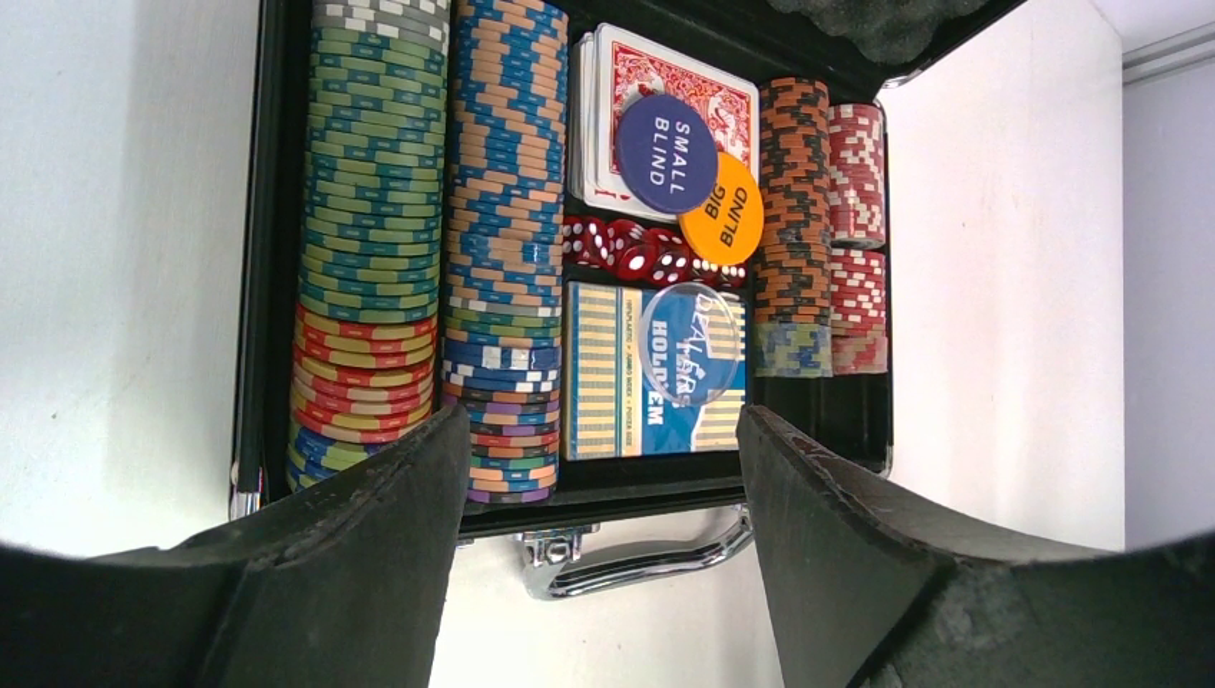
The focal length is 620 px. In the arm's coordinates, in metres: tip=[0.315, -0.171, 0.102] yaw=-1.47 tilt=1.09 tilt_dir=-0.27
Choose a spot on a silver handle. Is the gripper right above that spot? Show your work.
Silver handle: pixel (555, 579)
Going straight down, the gripper lands at: (512, 415)
Offset right in the picture ~ 0.039 m
Offset up in the picture ~ -0.064 m
Picture right, in the arm's axes = (cos(yaw), sin(yaw)) = (cos(-1.47), sin(-1.47)) = (0.101, -0.995)
Picture up, in the arm's axes = (-sin(yaw), cos(yaw)) = (0.995, 0.101)
Move = offset right * picture right + offset up * picture up = 0.039 * (0.101, -0.995) + (-0.064) * (0.995, 0.101) = (-0.060, -0.045) m
Target = tip + move = (0.315, -0.171) + (-0.060, -0.045) = (0.255, -0.216) m
Distance to move = sqrt((-0.060)**2 + (-0.045)**2) = 0.075 m
Lined up (within 0.02 m)? 0.075 >= 0.02, so no
